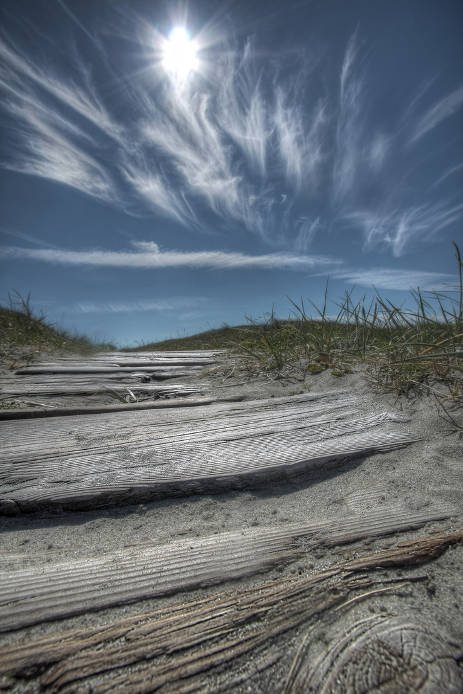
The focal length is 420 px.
**Check the length of the weathered wooden plank at pixel [112, 369]. Give it in m.**
1.10 meters.

**how far away is the weathered wooden plank at pixel [112, 369] from the camera in this shot
Give it in m.**
2.29 meters.

